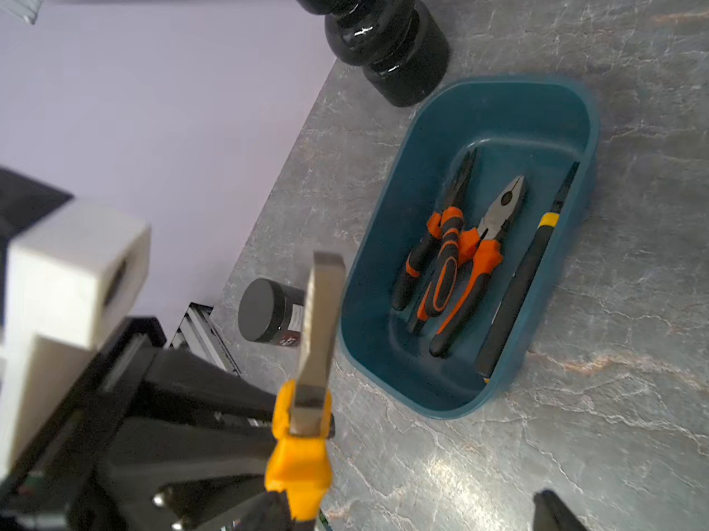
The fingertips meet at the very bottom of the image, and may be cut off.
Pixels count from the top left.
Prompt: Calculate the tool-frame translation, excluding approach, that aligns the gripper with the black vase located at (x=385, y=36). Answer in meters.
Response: 0.021m to the left / 0.139m up

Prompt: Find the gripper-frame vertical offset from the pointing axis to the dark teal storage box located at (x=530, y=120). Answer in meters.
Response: 0.075m up

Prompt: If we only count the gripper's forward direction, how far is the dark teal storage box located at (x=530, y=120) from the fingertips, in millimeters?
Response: approximately 282mm

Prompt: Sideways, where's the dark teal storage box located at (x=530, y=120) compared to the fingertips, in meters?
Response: 0.102m to the right

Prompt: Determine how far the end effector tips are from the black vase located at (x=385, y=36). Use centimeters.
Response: approximately 38.4cm

